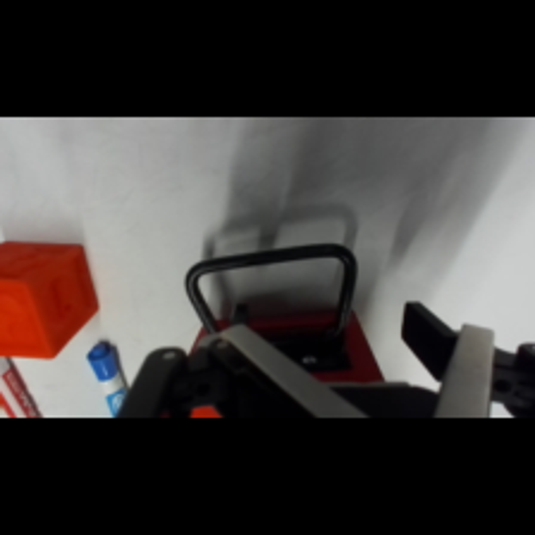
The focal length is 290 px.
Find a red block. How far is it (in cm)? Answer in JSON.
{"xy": [46, 292], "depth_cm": 17.4}
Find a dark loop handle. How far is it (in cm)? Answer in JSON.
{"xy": [340, 254], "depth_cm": 16.1}
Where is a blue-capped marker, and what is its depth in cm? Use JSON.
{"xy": [103, 359], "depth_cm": 23.3}
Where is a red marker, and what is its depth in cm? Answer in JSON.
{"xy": [17, 402], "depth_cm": 26.1}
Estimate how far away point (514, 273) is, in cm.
20.5
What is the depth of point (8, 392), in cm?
25.3
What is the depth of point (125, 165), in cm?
17.9
